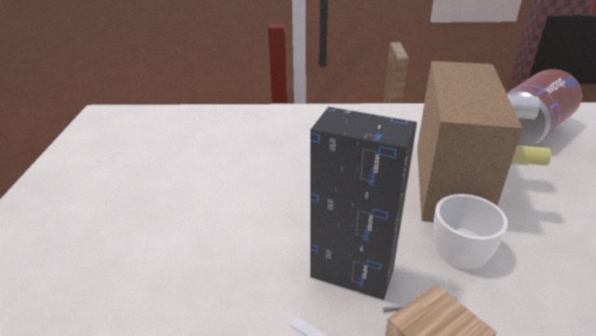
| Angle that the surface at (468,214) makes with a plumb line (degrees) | 7 |
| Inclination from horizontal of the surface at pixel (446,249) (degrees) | 80 |
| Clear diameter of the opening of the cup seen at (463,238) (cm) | 5.5 |
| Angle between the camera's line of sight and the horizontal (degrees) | 35 |
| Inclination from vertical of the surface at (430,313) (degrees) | 90 |
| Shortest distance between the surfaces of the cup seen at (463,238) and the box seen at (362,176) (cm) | 4.3 |
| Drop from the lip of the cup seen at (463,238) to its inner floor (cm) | 3.7 |
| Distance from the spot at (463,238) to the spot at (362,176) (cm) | 12.7 |
